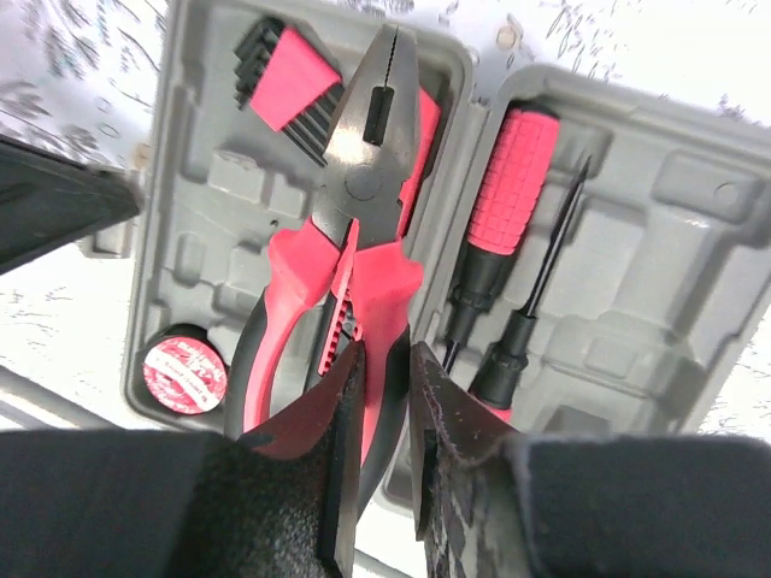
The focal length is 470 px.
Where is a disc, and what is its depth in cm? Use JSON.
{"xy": [183, 370], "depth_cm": 22.4}
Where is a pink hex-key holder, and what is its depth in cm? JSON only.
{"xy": [289, 72], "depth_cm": 18.8}
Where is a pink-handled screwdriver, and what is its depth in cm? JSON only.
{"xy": [507, 182], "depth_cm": 17.6}
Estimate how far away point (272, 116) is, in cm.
19.4
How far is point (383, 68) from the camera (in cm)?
11.9
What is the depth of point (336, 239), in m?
0.13
